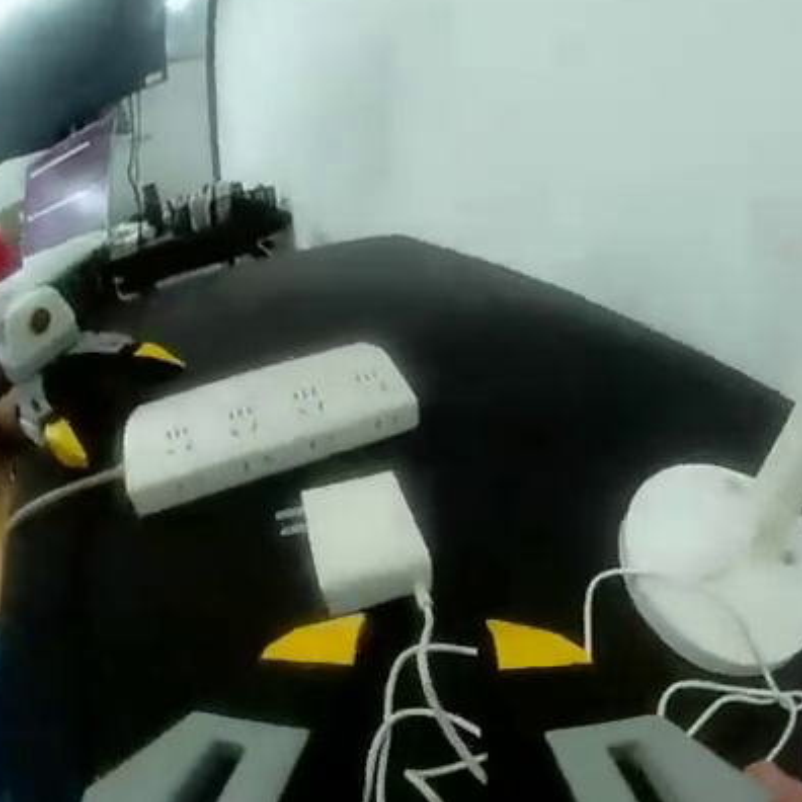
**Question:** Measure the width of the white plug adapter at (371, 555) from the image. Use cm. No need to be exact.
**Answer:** 5cm

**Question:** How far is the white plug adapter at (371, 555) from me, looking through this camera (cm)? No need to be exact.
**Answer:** 19cm

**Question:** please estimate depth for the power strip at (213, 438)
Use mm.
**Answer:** 246mm

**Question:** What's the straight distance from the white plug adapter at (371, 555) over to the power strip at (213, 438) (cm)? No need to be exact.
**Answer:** 13cm

